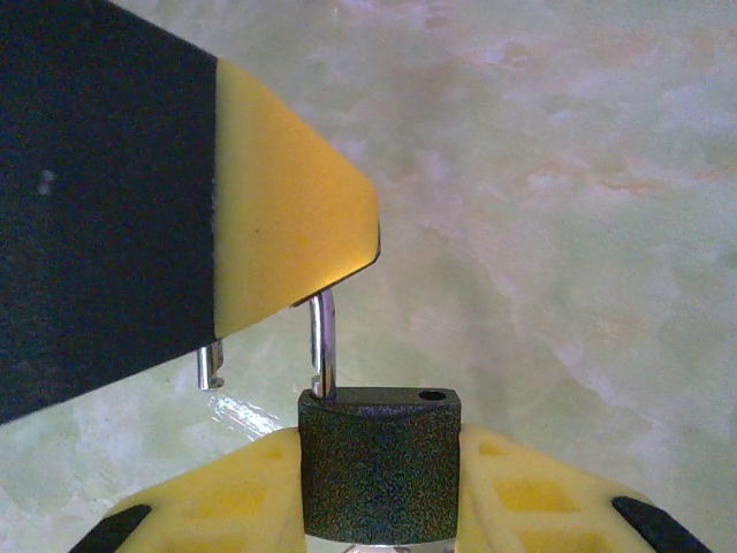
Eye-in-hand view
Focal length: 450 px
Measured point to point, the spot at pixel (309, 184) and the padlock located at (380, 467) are five centimetres apart.
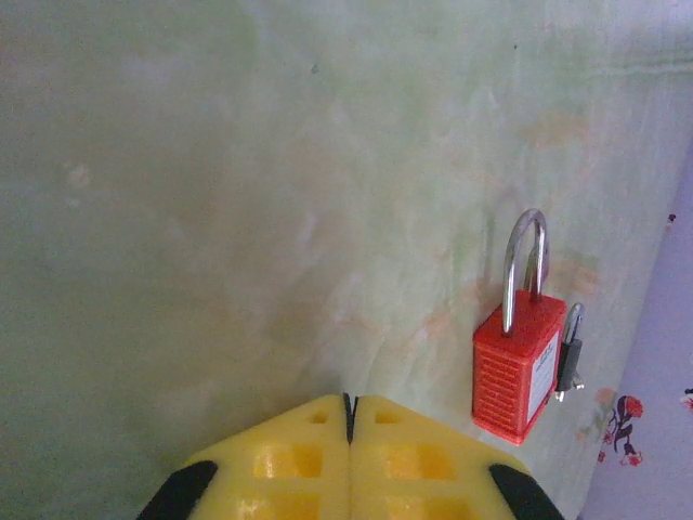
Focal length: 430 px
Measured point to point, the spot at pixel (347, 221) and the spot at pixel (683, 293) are seventy-four centimetres apart.
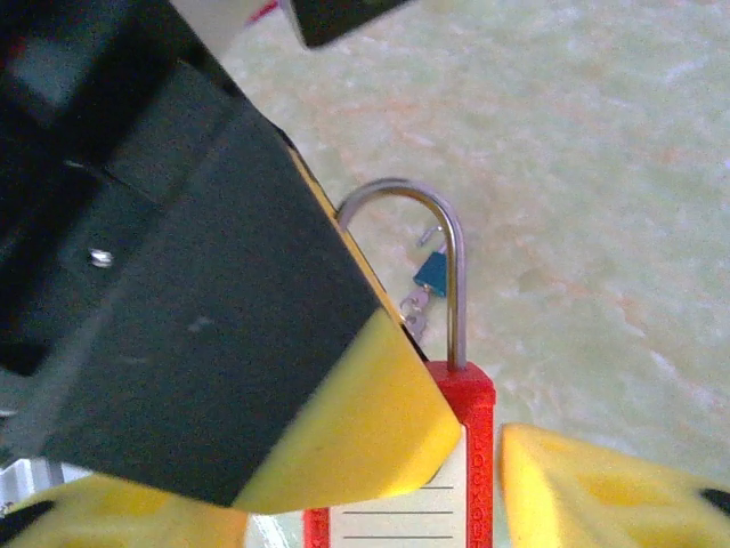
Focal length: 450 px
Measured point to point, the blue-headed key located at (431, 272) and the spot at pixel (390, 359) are twenty-three centimetres apart.
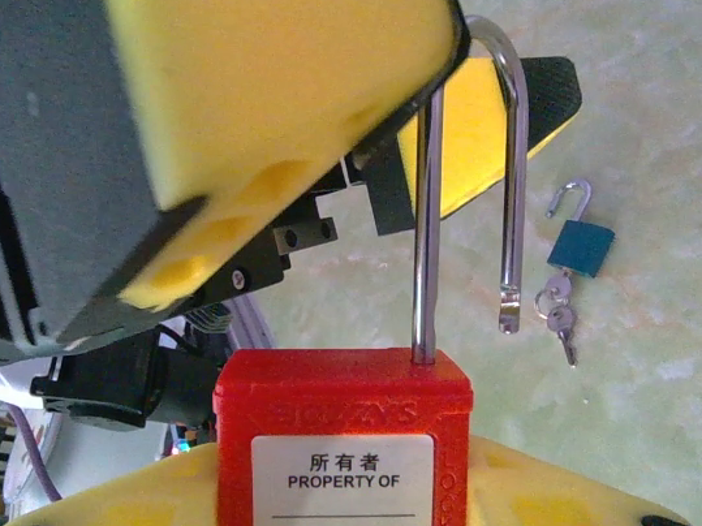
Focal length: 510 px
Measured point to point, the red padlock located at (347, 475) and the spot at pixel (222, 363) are thirty-nine centimetres apart.
